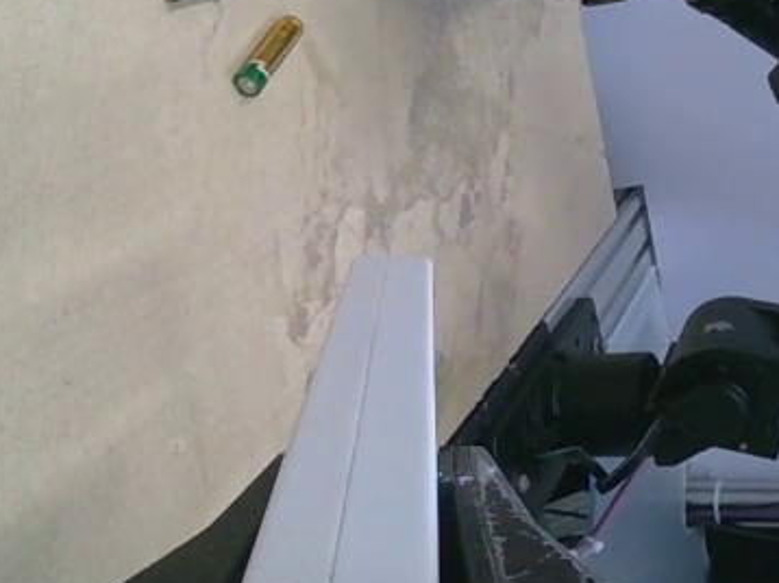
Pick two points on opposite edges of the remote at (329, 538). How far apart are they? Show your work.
Physical span ≈ 1.9 cm
Endpoints: (257, 538), (438, 538)
Apparent span = 438 − 257 = 181 px
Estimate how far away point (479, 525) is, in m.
0.108
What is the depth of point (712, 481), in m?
0.880
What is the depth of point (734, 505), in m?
0.881
